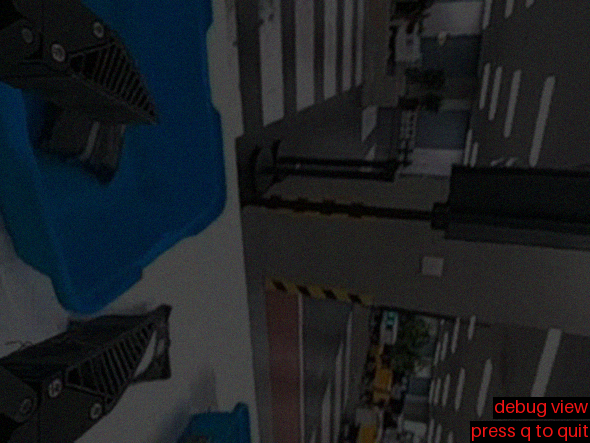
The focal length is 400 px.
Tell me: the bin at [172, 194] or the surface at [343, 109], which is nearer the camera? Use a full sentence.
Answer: Looking at the bin at [172, 194] and the surface at [343, 109], what sits nearer the lens is the bin at [172, 194].
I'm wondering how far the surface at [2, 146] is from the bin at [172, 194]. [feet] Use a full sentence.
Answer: Between the bin at [172, 194] and the surface at [2, 146], the distance is 0.7 feet.
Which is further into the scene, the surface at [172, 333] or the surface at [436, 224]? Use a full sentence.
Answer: Of the two, the surface at [172, 333] and the surface at [436, 224], the farther is the surface at [436, 224].
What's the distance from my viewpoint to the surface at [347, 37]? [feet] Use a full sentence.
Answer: In camera coordinates, the surface at [347, 37] has a depth of 15.0 feet.
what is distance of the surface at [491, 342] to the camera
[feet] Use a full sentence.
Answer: Along the camera's viewing axis, the surface at [491, 342] is 22.8 feet out.
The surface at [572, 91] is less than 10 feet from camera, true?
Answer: no
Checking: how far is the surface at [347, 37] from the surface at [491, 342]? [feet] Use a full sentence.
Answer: From the surface at [347, 37] to the surface at [491, 342] it is 18.4 feet.
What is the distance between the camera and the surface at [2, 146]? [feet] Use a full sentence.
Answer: From the lens, the surface at [2, 146] is about 0.8 feet away.
